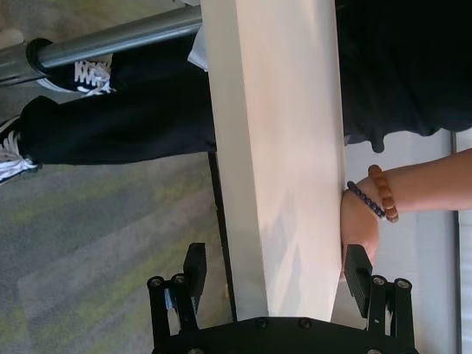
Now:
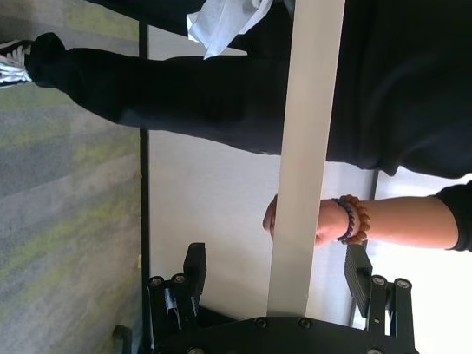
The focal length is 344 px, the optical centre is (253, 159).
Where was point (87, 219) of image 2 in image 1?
[172, 252]
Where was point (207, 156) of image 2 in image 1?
hidden
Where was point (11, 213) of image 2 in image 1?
[108, 251]
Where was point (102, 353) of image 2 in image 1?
out of view
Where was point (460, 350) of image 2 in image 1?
out of view
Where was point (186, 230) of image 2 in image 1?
hidden
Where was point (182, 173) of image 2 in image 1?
hidden
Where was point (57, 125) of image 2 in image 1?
[136, 170]
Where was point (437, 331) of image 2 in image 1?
out of view
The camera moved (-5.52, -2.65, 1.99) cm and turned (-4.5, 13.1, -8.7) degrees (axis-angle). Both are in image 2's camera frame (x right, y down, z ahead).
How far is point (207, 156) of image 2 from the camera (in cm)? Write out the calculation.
In image 1: hidden, so can't triangulate
Estimated depth ≈ 144.6 cm
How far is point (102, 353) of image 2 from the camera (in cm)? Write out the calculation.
In image 1: out of view, so can't triangulate
Estimated depth ≈ 142.0 cm
